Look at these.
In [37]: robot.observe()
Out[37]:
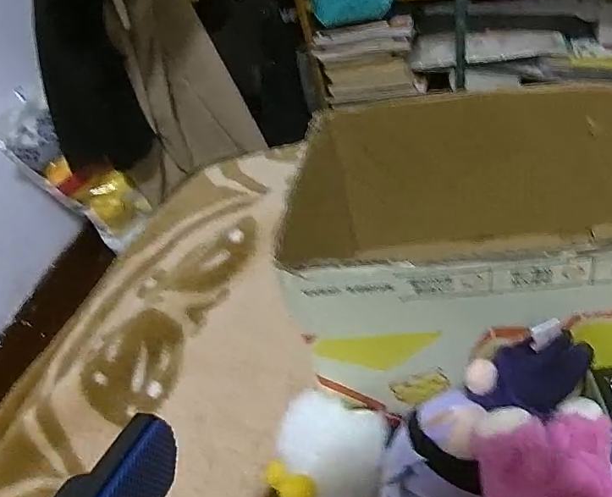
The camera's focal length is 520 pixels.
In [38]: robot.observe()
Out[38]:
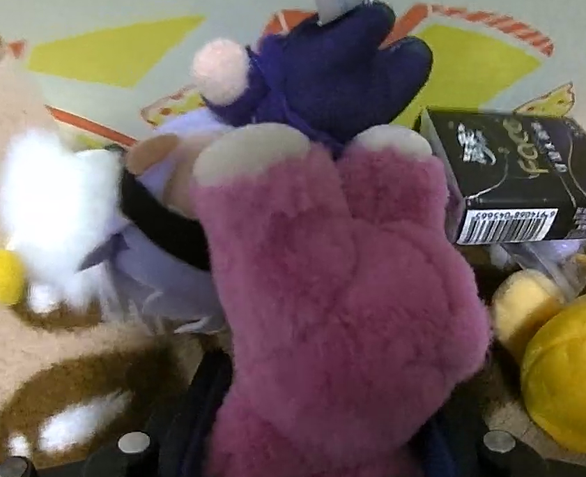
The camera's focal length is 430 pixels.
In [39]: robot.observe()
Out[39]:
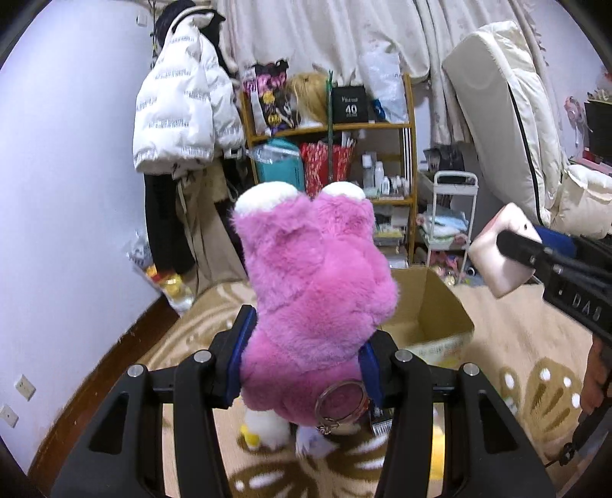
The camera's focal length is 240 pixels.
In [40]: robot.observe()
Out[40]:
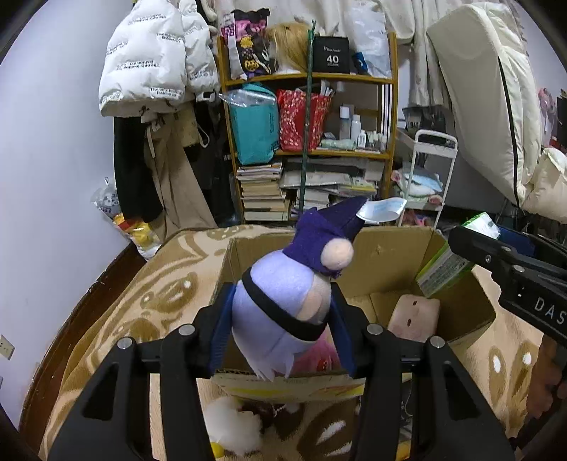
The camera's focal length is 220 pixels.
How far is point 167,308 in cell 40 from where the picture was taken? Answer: About 28.2 centimetres from the camera.
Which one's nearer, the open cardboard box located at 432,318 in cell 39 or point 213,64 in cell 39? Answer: The open cardboard box located at 432,318 in cell 39 is closest.
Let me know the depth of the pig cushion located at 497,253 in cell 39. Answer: About 12.9 centimetres.
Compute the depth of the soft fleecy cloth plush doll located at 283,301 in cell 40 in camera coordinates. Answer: About 8.8 centimetres.
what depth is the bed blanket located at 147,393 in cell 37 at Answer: Looks like 34.3 centimetres.
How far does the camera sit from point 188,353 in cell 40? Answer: It's 6.4 centimetres away.
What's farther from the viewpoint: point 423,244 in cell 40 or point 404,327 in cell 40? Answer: Looks like point 423,244 in cell 40.
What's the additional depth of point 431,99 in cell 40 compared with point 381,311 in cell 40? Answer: My estimate is 44.0 centimetres.
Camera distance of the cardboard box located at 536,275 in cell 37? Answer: I'd estimate 18.7 centimetres.
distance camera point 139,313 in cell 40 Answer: Roughly 28.0 centimetres.
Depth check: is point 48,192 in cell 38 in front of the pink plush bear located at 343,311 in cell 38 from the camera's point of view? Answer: No.
